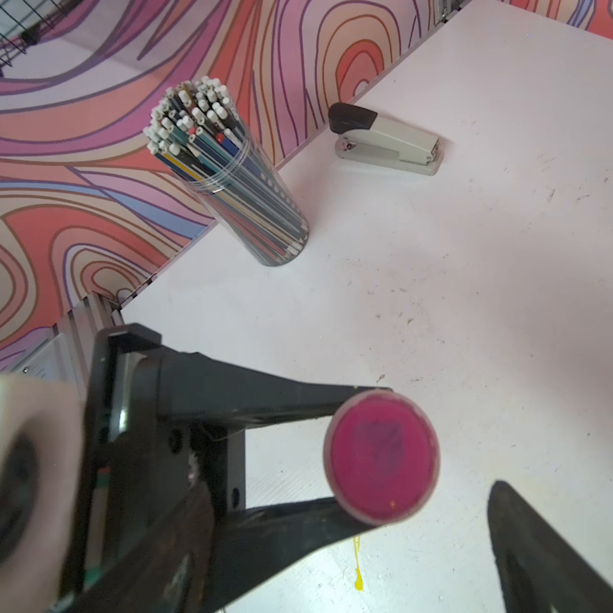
[INFO] pre-approach TCP alignment for the grey stapler: 3 cm right / 7 cm up
[INFO] remaining fingertip advance to the grey stapler: 41 cm
